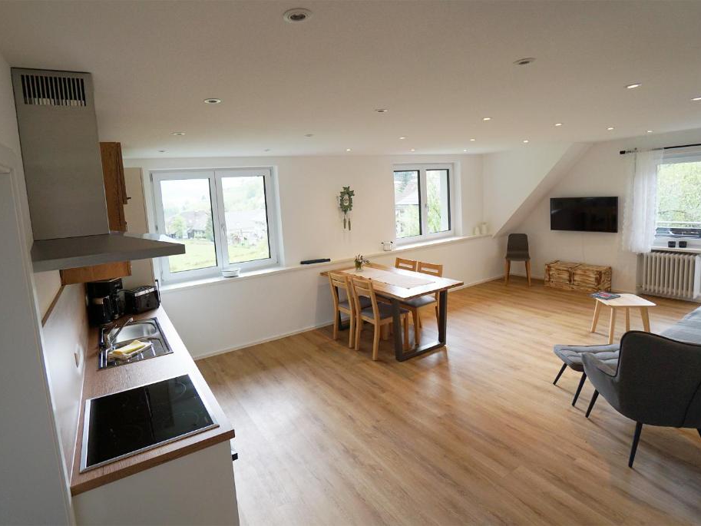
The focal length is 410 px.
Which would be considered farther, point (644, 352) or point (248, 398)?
point (248, 398)

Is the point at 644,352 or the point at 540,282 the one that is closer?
the point at 644,352

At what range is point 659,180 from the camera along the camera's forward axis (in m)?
5.63

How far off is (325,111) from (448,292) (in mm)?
4759

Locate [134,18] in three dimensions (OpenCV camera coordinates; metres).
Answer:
(-0.57, -0.64, 1.06)

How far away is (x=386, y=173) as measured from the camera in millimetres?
5967

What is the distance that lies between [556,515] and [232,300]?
356cm

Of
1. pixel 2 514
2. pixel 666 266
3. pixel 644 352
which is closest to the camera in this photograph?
pixel 2 514

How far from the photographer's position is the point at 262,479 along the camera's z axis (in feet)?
8.41

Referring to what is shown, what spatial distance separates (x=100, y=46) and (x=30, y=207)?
0.67m

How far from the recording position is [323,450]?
111 inches

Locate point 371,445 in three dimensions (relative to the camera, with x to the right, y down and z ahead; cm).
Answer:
(15, 127, 285)

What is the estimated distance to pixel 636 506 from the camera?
7.31 feet

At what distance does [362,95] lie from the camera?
209 cm

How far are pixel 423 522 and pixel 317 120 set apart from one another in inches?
96.1

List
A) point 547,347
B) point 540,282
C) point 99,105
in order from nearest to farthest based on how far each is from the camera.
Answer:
point 99,105
point 547,347
point 540,282

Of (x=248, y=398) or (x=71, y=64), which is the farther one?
(x=248, y=398)

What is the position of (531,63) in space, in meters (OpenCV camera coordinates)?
(0.75, -0.83, 1.72)

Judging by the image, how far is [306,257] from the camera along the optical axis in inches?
209

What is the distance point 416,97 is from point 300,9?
1.25m

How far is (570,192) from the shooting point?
6.51 meters

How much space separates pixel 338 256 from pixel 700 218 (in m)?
4.68

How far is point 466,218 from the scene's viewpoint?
7132 millimetres
